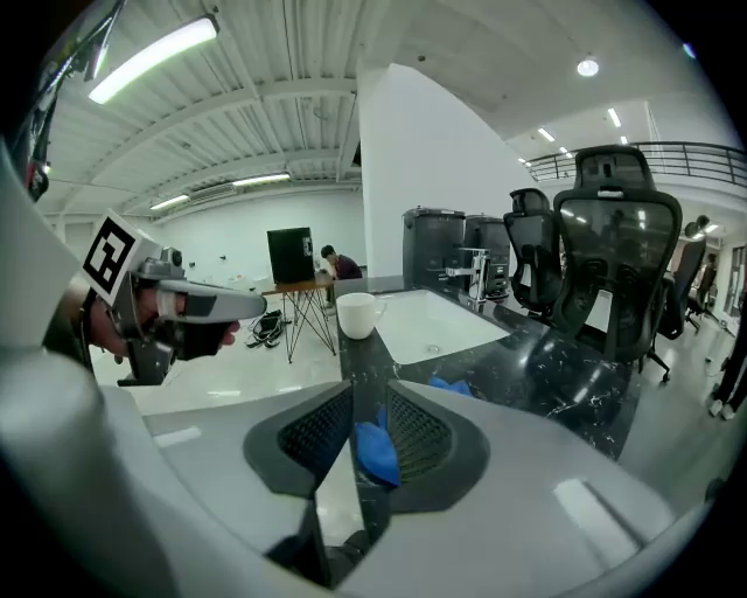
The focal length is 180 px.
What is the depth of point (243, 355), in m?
1.71
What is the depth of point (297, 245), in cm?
148.4
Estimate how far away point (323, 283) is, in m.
1.55
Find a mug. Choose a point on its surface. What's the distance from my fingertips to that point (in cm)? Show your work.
Where the fingertips would meet: at (362, 379), depth ≈ 10.7 cm
Mug: at (358, 310), depth ≈ 32.4 cm
Ahead = object depth - fingertip depth = 32.4 - 10.7 = 21.7 cm
Right of the fingertips ≈ -1.9 cm
Down from the fingertips ≈ -2.7 cm
Total distance = √(ahead² + right² + down²) = √(21.7² + (-1.9)² + (-2.7)²) = 21.9 cm
